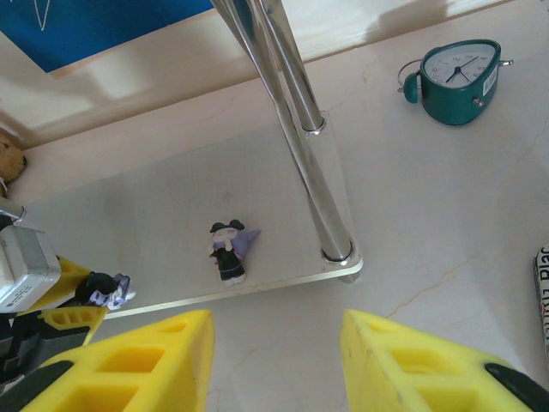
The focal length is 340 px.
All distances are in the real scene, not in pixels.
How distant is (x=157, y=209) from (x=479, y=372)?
39.3 cm

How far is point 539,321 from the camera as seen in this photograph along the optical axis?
11.05 inches

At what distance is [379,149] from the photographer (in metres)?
0.420

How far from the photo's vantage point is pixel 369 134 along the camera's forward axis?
438 millimetres

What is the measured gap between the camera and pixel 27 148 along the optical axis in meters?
0.742

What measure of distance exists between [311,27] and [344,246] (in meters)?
0.388

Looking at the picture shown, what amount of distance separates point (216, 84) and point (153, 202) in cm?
28.7

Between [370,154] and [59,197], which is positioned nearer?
[370,154]

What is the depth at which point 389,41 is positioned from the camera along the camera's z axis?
0.511 metres

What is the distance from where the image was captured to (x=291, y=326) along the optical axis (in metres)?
0.349

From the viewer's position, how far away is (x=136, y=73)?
22.99 inches

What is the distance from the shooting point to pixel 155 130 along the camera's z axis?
1.967 ft

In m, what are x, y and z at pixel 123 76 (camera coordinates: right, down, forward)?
(-0.263, -0.228, 0.591)

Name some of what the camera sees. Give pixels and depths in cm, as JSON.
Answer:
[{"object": "shelf", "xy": [171, 206], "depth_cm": 40.3}, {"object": "metal leg", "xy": [300, 137], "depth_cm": 17.8}]

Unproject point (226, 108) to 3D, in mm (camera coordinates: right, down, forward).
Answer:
(-77, -161, 557)

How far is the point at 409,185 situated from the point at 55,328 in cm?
36.3

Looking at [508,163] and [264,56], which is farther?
[508,163]

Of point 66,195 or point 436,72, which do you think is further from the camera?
point 66,195
